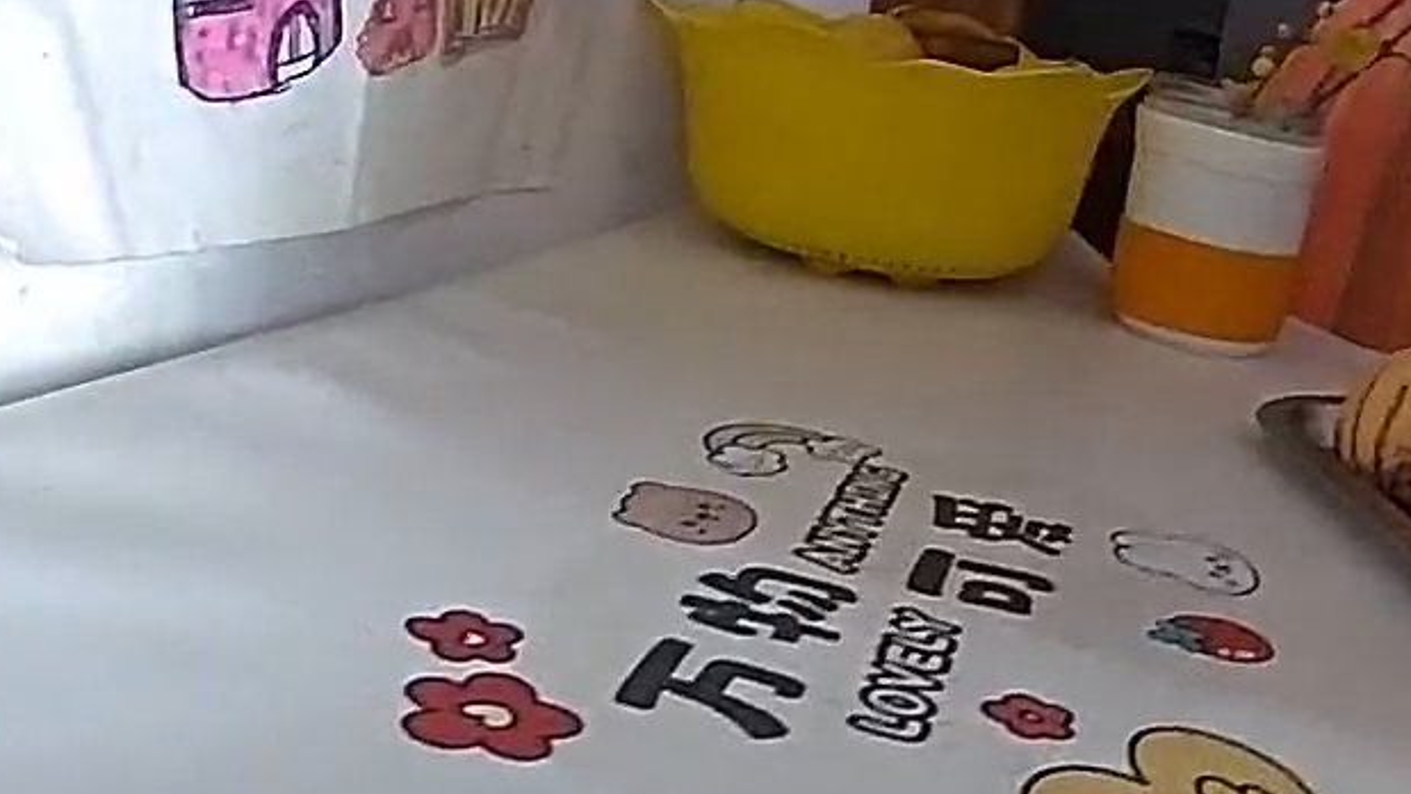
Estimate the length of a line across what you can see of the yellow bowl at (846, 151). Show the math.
Actual span ≈ 16.4 cm
Edges: (684, 114), (1084, 181)
Span in the image = √((1084 - 684)² + (181 - 114)²) = 406 px
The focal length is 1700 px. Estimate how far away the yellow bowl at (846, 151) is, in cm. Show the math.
Distance from the camera = focal length · actual span / span in the image = 1700 · 16.4 / 406 = 68.7 cm
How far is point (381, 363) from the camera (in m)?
0.45
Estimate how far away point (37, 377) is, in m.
0.37
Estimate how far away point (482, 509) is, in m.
0.37
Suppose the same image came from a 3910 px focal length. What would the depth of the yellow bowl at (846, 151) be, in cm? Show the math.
Distance from the camera = focal length · actual span / span in the image = 3910 · 16.4 / 406 = 157.9 cm
